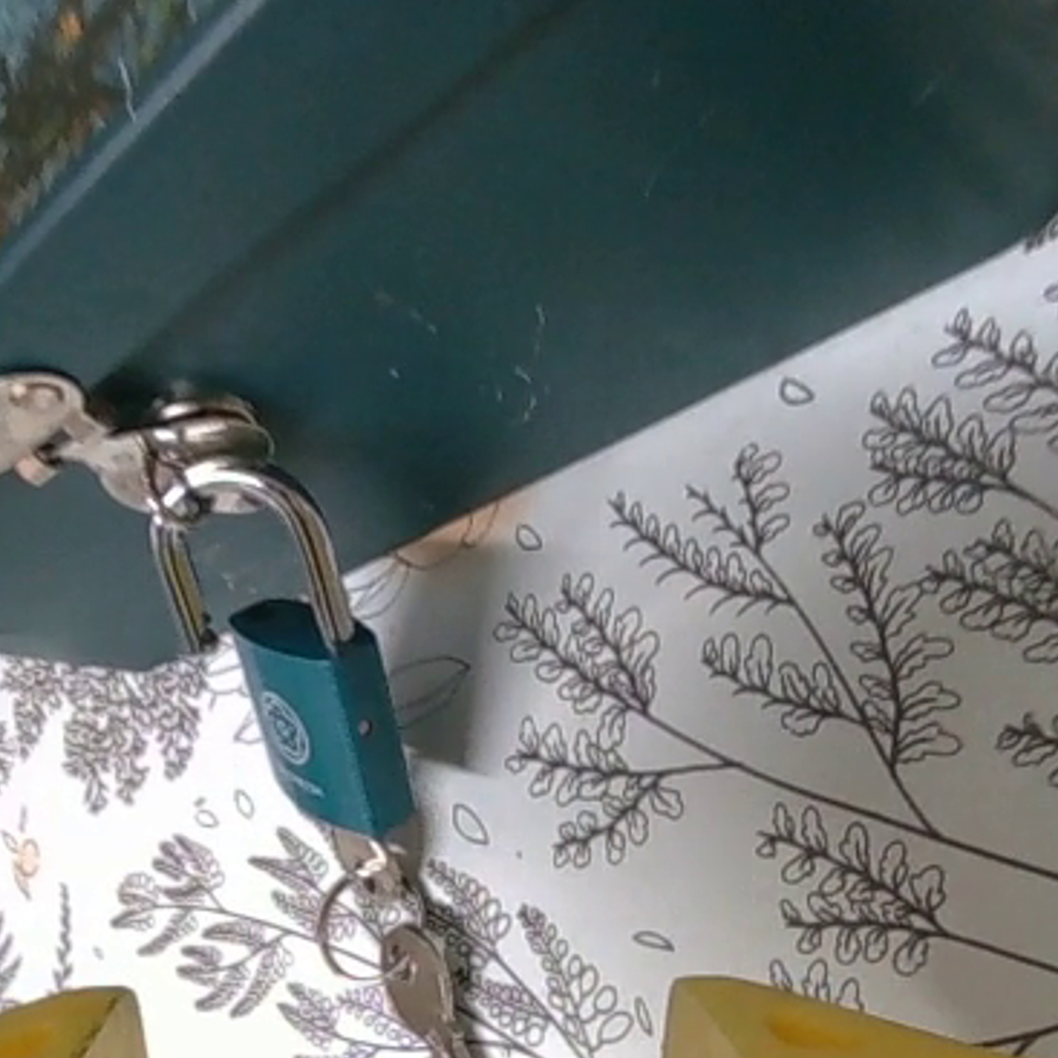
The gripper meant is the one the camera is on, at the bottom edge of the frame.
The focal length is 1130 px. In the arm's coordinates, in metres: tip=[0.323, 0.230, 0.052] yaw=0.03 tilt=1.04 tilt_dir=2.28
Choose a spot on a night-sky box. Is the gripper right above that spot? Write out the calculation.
Night-sky box: pixel (615, 174)
Spot straight below the gripper: (667, 1012)
Gap right in the image ≈ 0.030 m, ignoring height (the point only appears left of the landing spot because of the viewpoint)
Gap up in the image ≈ 0.065 m
Image right, in the arm's axes = (cos(yaw), sin(yaw)) = (cos(0.03), sin(0.03)) = (1.000, 0.030)
Image up, in the arm's axes = (-sin(yaw), cos(yaw)) = (-0.030, 1.000)
Move = gap right * image right + gap up * image up = 0.030 * (1.000, 0.030) + 0.065 * (-0.030, 1.000) = (0.028, 0.066) m
Target = tip + move = (0.323, 0.230) + (0.028, 0.066) = (0.351, 0.296) m
Length of the move = sqrt(0.028^2 + 0.066^2) = 0.072 m
Lined up (within 0.02 m)? 0.072 >= 0.02, so no
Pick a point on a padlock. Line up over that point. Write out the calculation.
Padlock: pixel (315, 722)
Spot straight below the gripper: (667, 1012)
Gap right in the image ≈ -0.029 m
Gap up in the image ≈ 0.032 m
Image right, in the arm's axes = (cos(yaw), sin(yaw)) = (cos(0.03), sin(0.03)) = (1.000, 0.030)
Image up, in the arm's axes = (-sin(yaw), cos(yaw)) = (-0.030, 1.000)
Move = gap right * image right + gap up * image up = -0.029 * (1.000, 0.030) + 0.032 * (-0.030, 1.000) = (-0.030, 0.031) m
Target = tip + move = (0.323, 0.230) + (-0.030, 0.031) = (0.293, 0.261) m
Length of the move = sqrt((-0.030)^2 + 0.031^2) = 0.043 m
Lined up to begin with (within 0.02 m)? 0.043 >= 0.02, so no
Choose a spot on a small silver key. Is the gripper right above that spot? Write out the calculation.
Small silver key: pixel (442, 1024)
Spot straight below the gripper: (667, 1012)
Gap right in the image ≈ -0.031 m
Gap up in the image ≈ -0.002 m
Image right, in the arm's axes = (cos(yaw), sin(yaw)) = (cos(0.03), sin(0.03)) = (1.000, 0.030)
Image up, in the arm's axes = (-sin(yaw), cos(yaw)) = (-0.030, 1.000)
Move = gap right * image right + gap up * image up = -0.031 * (1.000, 0.030) + (-0.002) * (-0.030, 1.000) = (-0.031, -0.003) m
Target = tip + move = (0.323, 0.230) + (-0.031, -0.003) = (0.292, 0.227) m
Length of the move = sqrt((-0.031)^2 + (-0.003)^2) = 0.031 m
Lined up (within 0.02 m)? 0.031 >= 0.02, so no
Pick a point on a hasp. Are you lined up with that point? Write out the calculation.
Hasp: pixel (10, 428)
Spot straight below the gripper: (667, 1012)
Gap right in the image ≈ -0.023 m
Gap up in the image ≈ 0.055 m
Image right, in the arm's axes = (cos(yaw), sin(yaw)) = (cos(0.03), sin(0.03)) = (1.000, 0.030)
Image up, in the arm's axes = (-sin(yaw), cos(yaw)) = (-0.030, 1.000)
Move = gap right * image right + gap up * image up = -0.023 * (1.000, 0.030) + 0.055 * (-0.030, 1.000) = (-0.025, 0.054) m
Target = tip + move = (0.323, 0.230) + (-0.025, 0.054) = (0.298, 0.284) m
Length of the move = sqrt((-0.025)^2 + 0.054^2) = 0.060 m
Lined up (within 0.02 m)? 0.060 >= 0.02, so no
